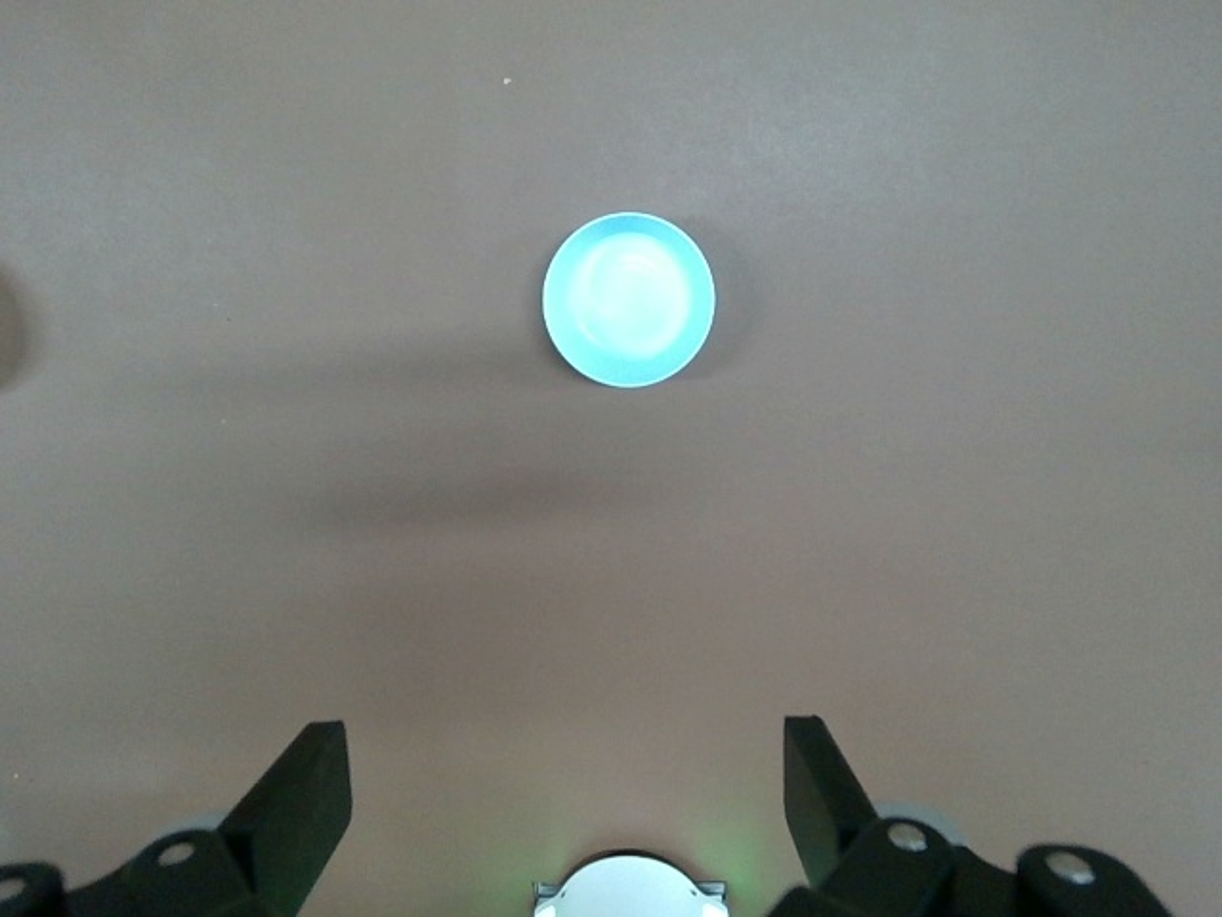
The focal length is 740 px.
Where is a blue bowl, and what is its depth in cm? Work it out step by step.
Pixel: (629, 300)
Opposite edges: (628, 213), (628, 386)
Apparent size = 386 − 213 = 173 px
True size ≈ 12.3 cm
Distance = focal length × true size ÷ apparent size = 740 × 12.3 ÷ 173 = 52.6 cm
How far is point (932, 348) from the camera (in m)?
0.553
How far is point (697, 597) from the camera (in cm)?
62.3
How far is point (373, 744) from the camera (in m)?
0.684
